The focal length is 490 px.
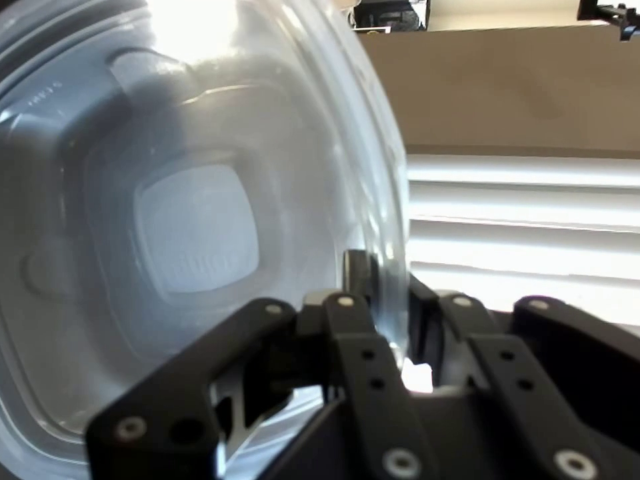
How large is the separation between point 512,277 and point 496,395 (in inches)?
37.78

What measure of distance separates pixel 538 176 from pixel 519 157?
2.22 inches

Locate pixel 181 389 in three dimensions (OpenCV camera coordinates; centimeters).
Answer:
(-2.7, 2.9, 9.2)

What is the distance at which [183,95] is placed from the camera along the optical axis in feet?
0.670

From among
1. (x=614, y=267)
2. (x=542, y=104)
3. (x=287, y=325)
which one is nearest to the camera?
(x=287, y=325)

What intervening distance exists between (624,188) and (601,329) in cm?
97.5

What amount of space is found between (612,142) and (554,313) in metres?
1.036

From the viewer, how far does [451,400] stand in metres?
0.096

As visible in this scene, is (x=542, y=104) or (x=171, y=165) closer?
(x=171, y=165)

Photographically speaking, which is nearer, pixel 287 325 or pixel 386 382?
pixel 386 382

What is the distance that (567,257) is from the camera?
3.141 ft

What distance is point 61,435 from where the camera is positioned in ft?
0.634

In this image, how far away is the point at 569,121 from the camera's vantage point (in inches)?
41.29

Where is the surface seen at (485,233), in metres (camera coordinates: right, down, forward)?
(0.334, -0.014, 1.023)

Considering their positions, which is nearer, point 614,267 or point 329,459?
point 329,459

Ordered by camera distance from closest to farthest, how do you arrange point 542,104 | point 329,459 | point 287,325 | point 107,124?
1. point 329,459
2. point 287,325
3. point 107,124
4. point 542,104

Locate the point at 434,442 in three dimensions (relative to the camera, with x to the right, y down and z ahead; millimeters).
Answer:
(19, 35, 85)

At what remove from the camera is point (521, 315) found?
0.125m

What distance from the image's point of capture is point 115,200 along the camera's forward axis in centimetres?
21.9

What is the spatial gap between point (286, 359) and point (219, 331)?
1.9cm

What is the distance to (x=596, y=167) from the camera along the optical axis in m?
0.975

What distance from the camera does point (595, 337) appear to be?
0.377 feet

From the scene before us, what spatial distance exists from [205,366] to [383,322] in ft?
0.232
